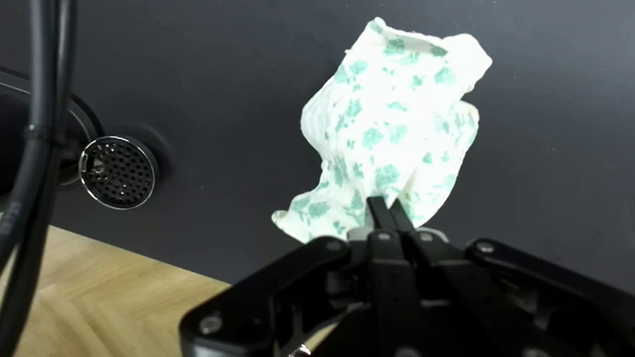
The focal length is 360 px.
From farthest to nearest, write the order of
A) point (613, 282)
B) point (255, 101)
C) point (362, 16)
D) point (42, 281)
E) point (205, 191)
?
point (42, 281), point (613, 282), point (205, 191), point (255, 101), point (362, 16)

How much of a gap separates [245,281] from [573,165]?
1.617 feet

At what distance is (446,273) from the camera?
99 millimetres

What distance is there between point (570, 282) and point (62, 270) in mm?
1687

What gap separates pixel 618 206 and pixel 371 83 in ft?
1.579

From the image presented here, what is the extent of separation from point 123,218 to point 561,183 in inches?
22.50

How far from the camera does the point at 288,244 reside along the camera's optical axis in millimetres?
494

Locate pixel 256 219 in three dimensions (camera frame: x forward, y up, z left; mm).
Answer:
(483, -52, 83)

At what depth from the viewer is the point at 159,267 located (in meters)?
1.375

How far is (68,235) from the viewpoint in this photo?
1.339 meters

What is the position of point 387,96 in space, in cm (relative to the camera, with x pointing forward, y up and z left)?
(16.8, 3.9, -3.2)

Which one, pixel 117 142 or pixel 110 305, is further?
pixel 110 305

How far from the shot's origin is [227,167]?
459 millimetres

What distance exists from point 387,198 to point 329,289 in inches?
2.20

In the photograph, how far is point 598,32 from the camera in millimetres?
406

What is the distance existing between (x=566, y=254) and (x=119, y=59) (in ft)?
2.036

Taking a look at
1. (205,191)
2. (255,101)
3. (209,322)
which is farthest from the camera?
(205,191)

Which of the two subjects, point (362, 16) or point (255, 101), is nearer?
point (362, 16)

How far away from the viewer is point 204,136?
1.463 feet

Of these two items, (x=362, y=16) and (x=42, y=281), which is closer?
(x=362, y=16)

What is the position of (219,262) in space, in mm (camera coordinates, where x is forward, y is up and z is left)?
(505, -114, 138)

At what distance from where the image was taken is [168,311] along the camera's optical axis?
1.443 meters

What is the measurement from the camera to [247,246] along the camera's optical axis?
49.6 cm
